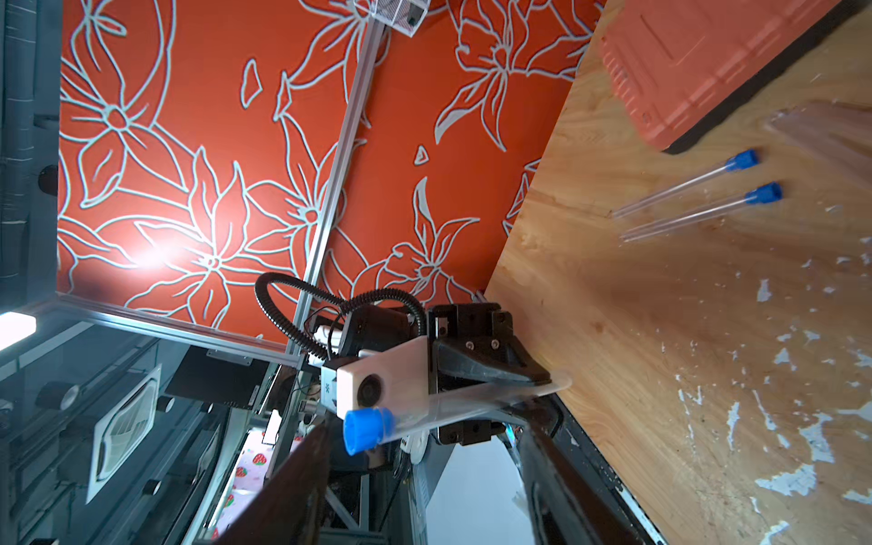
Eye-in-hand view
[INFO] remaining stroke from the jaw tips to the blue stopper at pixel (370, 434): 2 cm.
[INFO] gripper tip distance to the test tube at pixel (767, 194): 37 cm.
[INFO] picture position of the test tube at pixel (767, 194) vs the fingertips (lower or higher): Higher.
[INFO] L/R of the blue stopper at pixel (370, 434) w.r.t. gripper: Left.
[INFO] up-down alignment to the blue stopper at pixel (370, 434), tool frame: 3 cm down.
